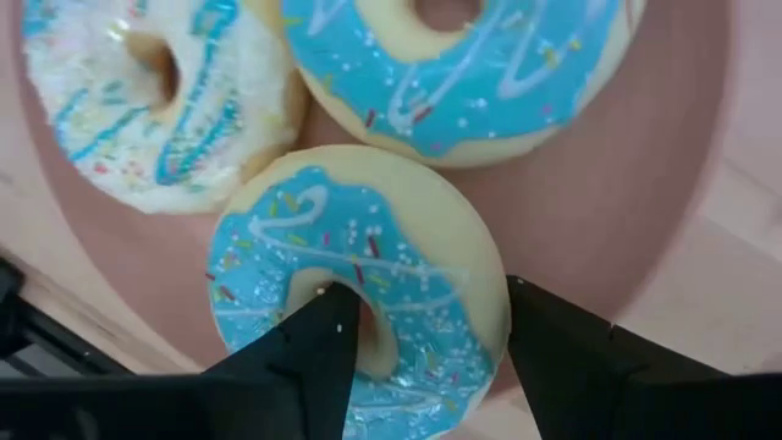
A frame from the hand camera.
- Give me the range from the camera to the pink plate near (684, 147).
- 10.8 centimetres
- Relative to the gripper's current aim, how far over and up or down is the pink plate near (684, 147)?
- 7.1 centimetres to the right, 3.7 centimetres up
